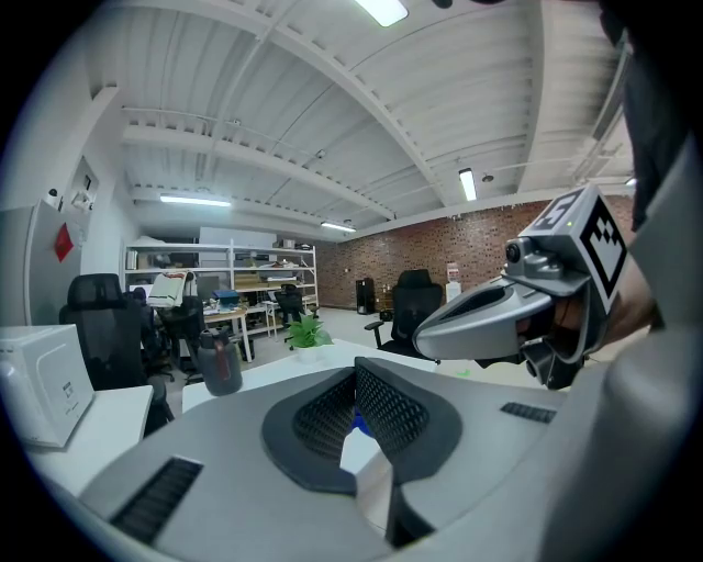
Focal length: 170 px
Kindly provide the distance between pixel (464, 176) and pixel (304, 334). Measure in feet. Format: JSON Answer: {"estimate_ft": 9.5}
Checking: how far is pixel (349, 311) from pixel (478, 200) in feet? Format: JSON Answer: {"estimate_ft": 16.2}
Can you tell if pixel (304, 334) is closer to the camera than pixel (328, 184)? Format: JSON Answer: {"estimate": true}
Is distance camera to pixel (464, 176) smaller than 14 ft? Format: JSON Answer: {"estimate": true}
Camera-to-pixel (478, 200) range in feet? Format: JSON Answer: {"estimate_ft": 10.7}
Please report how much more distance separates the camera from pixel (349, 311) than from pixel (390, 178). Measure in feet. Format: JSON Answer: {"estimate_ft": 8.9}
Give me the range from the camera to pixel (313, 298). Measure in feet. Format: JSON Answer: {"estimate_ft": 13.3}
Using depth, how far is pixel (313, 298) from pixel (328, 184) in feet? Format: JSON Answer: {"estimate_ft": 8.5}
